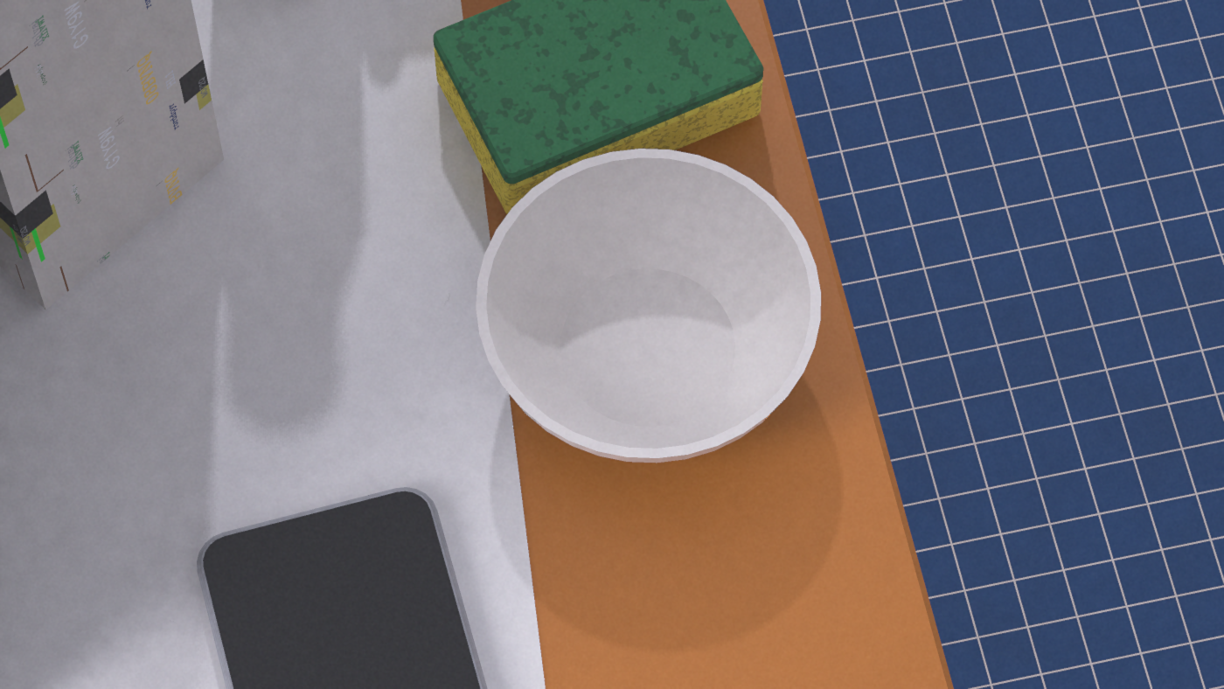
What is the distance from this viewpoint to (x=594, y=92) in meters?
1.074

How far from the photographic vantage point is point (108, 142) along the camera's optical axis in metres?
1.031

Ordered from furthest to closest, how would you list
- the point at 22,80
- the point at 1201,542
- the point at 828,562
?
1. the point at 1201,542
2. the point at 828,562
3. the point at 22,80

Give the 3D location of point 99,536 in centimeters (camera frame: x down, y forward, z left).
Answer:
(5.5, 104.2, 14.8)

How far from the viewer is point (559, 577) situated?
1.037 m

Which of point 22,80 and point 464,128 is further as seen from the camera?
point 464,128

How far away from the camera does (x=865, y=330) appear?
1.902 m

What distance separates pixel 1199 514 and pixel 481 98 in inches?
34.21

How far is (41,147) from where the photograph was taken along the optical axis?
1003 millimetres

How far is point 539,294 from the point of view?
1.063 metres

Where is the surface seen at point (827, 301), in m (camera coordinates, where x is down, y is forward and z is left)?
(-0.013, 1.075, -0.064)

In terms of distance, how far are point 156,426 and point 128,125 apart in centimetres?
9.0

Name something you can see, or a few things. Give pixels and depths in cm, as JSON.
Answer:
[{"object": "bowl", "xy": [648, 304], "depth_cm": 107.0}]

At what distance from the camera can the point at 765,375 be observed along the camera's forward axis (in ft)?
3.442

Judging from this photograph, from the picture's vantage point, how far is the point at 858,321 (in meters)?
1.904

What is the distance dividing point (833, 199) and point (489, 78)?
87.3cm

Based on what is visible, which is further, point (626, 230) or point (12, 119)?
point (626, 230)

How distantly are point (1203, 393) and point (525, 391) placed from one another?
0.910 metres
